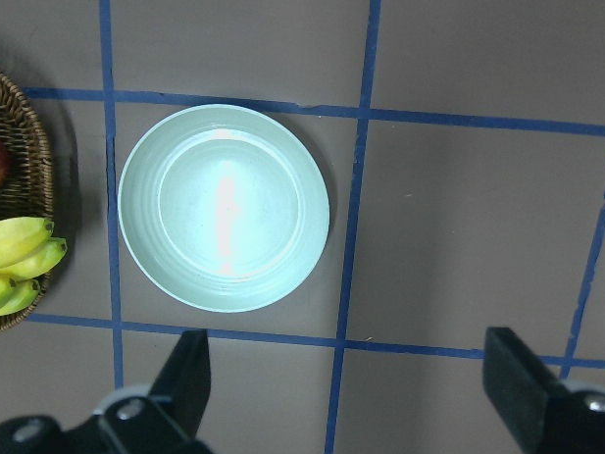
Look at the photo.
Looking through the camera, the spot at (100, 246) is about 46.4 cm away.
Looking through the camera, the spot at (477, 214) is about 43.5 cm away.
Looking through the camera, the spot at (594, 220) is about 43.1 cm away.
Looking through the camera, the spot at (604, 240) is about 43.6 cm away.
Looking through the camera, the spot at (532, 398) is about 11.0 cm away.
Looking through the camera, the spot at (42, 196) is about 41.9 cm away.
